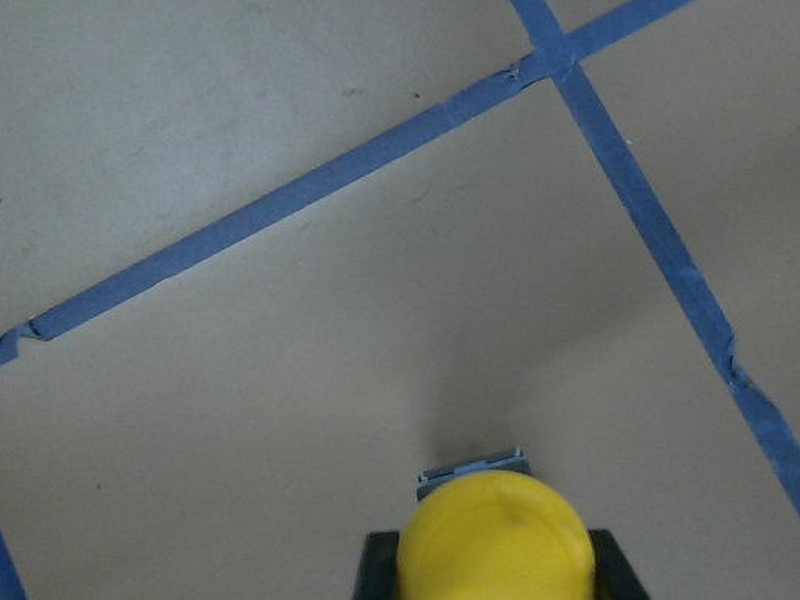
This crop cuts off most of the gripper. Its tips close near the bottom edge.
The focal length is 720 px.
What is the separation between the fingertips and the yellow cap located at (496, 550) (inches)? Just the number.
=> 1.0
